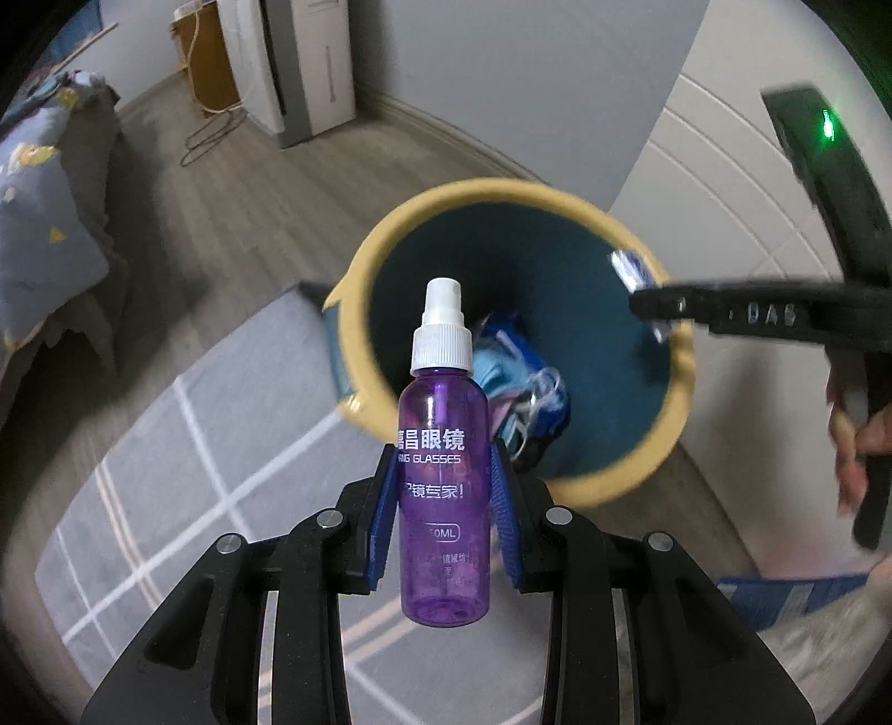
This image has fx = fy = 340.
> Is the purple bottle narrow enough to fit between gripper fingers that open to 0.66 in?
Nope.
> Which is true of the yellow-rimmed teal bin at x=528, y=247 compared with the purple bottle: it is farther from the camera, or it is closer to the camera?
Farther.
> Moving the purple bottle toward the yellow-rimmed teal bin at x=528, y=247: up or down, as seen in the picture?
Up.
